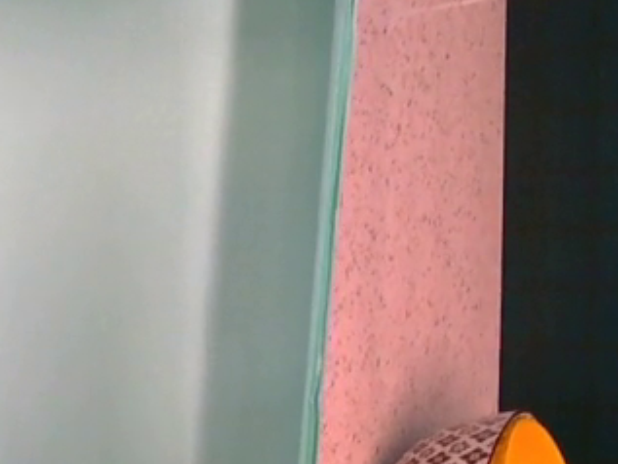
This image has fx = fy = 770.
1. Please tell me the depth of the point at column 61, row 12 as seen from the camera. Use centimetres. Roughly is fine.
Roughly 14 cm.
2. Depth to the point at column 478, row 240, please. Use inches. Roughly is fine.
I'd estimate 18 in.
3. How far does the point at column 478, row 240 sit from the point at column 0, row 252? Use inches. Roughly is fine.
That's roughly 15 in.
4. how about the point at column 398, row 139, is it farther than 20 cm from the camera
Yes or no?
Yes
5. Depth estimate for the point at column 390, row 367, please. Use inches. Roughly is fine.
The camera is 14 in from the point at column 390, row 367.
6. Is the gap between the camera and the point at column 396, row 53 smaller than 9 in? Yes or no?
No
